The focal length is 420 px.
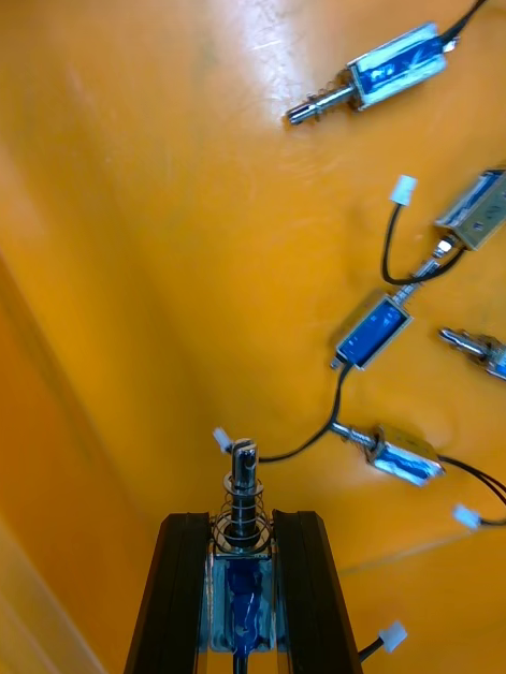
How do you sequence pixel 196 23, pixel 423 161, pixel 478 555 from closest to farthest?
pixel 196 23 < pixel 423 161 < pixel 478 555

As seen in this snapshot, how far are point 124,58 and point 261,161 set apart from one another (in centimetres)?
5.9

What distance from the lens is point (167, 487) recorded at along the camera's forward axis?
7.97 inches

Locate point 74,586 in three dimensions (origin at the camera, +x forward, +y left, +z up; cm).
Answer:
(14.7, 6.2, -8.7)

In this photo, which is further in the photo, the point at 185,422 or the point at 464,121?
the point at 185,422

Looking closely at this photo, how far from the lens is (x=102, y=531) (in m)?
0.174

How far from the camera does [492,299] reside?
0.600ft

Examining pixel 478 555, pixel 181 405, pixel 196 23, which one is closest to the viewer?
pixel 196 23

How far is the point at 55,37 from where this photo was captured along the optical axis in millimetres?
138

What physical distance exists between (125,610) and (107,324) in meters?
0.116

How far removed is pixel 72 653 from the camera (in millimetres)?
140

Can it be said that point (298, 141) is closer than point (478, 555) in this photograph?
Yes

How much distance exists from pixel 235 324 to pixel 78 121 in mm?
96

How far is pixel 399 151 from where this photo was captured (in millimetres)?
159

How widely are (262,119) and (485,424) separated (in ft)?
0.559

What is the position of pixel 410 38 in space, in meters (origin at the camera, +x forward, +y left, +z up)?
(0.134, -0.051, 0.097)

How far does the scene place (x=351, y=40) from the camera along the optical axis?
14.5 cm

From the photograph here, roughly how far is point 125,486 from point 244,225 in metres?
0.133

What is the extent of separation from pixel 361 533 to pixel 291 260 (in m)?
0.148

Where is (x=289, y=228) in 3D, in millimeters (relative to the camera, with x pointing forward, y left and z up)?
(166, -14, 43)

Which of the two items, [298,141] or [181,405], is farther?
[181,405]

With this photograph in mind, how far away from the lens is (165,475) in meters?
0.200

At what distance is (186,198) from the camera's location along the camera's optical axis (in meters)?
0.159
